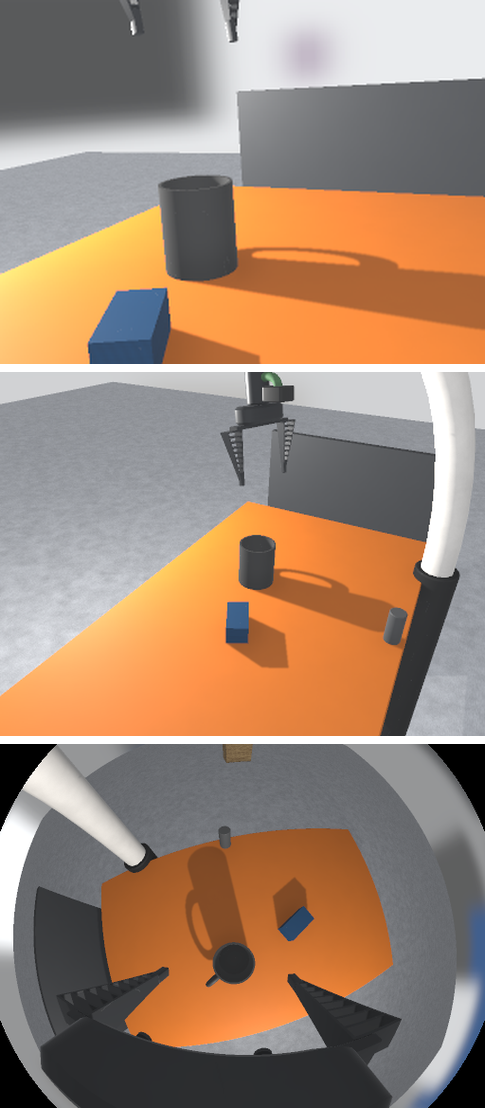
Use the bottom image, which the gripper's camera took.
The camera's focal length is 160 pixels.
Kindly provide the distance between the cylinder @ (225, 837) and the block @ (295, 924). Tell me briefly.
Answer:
Around 0.256 m.
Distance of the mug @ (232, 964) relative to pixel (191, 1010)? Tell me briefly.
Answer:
About 0.152 m apart.
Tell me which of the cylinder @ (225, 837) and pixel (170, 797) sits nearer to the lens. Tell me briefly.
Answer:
Going with the cylinder @ (225, 837).
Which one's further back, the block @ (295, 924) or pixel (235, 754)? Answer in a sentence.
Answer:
Pixel (235, 754) is further away.
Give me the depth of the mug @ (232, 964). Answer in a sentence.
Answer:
I'd estimate 0.347 m.
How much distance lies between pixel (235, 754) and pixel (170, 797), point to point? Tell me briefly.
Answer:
Just about 0.956 m.
